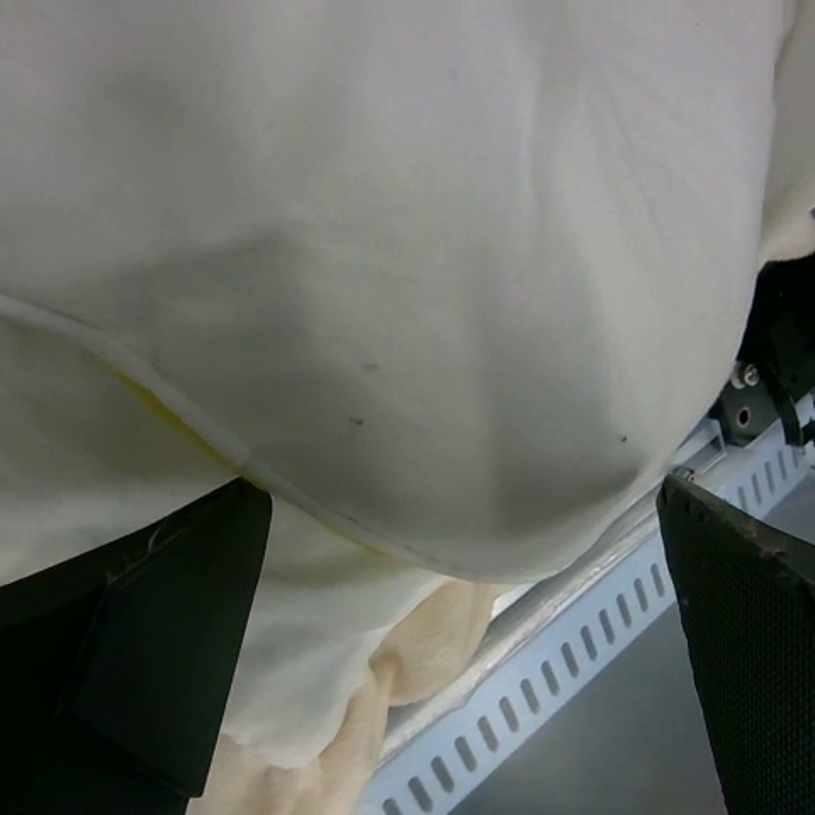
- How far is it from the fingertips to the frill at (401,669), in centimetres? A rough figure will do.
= 10
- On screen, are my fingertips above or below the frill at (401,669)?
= above
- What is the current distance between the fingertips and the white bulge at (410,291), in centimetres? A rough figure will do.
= 5
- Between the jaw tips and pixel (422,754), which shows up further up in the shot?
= the jaw tips
